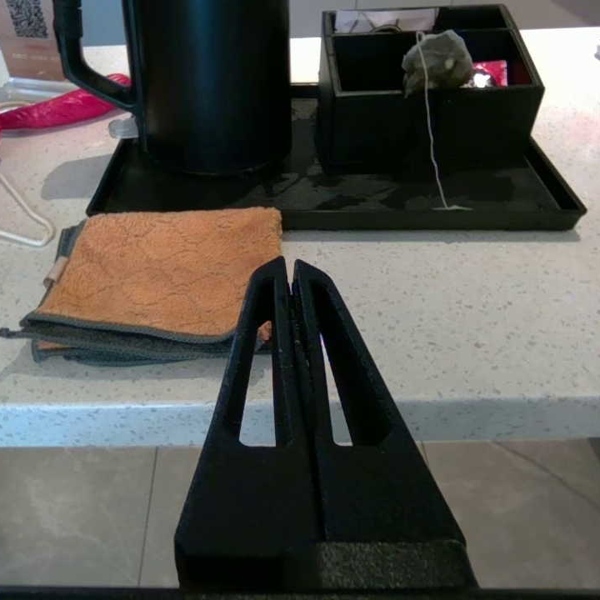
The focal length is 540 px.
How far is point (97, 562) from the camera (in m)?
1.026
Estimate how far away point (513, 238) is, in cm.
38.6
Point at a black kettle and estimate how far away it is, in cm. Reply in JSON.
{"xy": [207, 97], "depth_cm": 41.4}
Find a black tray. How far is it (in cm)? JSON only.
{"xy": [518, 197], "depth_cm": 41.6}
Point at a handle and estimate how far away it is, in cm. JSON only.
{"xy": [118, 94], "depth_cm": 44.9}
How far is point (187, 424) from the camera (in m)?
0.299
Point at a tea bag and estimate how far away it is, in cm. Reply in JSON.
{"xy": [440, 52], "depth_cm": 40.2}
